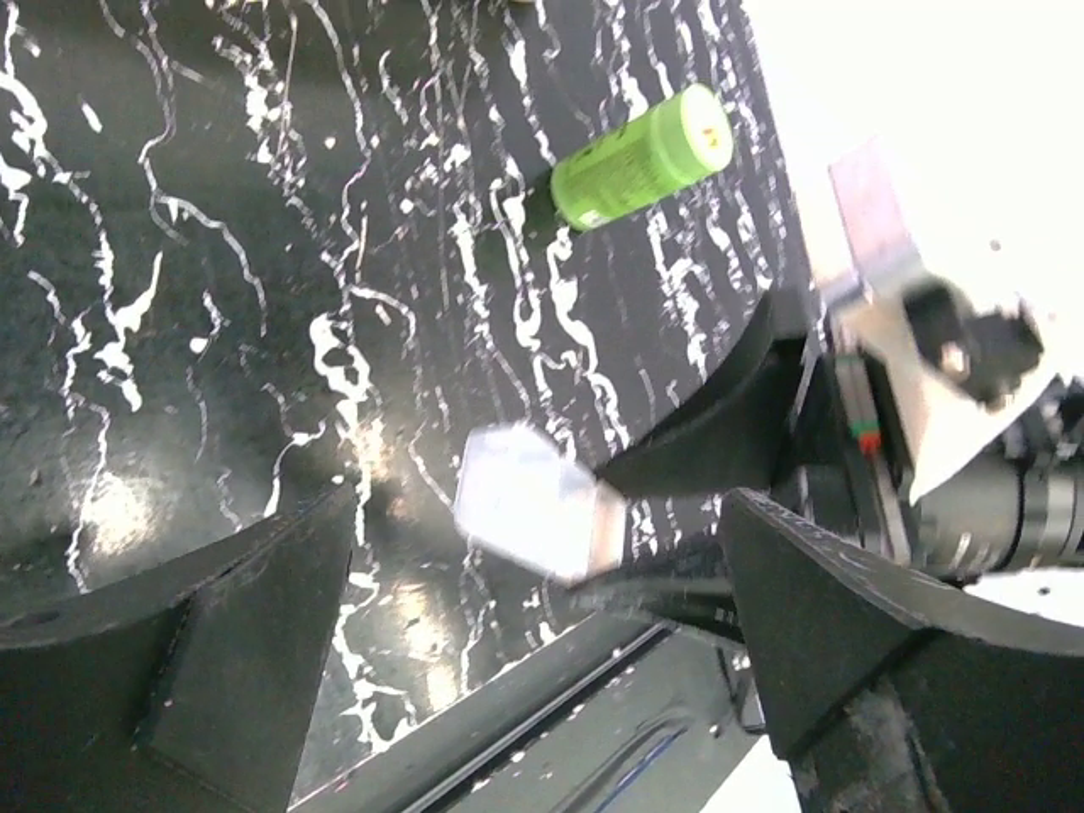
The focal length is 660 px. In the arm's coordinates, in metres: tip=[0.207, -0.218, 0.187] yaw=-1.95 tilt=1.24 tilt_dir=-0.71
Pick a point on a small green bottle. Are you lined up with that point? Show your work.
Small green bottle: pixel (680, 143)
Spot straight below the gripper: (247, 528)
Error right in the image: about 0.170 m
Error up in the image: about 0.216 m
Image right, in the arm's axes = (cos(yaw), sin(yaw)) = (cos(-1.95), sin(-1.95)) = (-0.370, -0.929)
Image up, in the arm's axes = (-sin(yaw), cos(yaw)) = (0.929, -0.370)
Move = error right * image right + error up * image up = 0.170 * (-0.370, -0.929) + 0.216 * (0.929, -0.370) = (0.138, -0.238) m
Target = tip + move = (0.207, -0.218) + (0.138, -0.238) = (0.345, -0.456) m
Distance to move = sqrt(0.138^2 + (-0.238)^2) = 0.275 m
Lined up (within 0.02 m)? 0.275 >= 0.02, so no
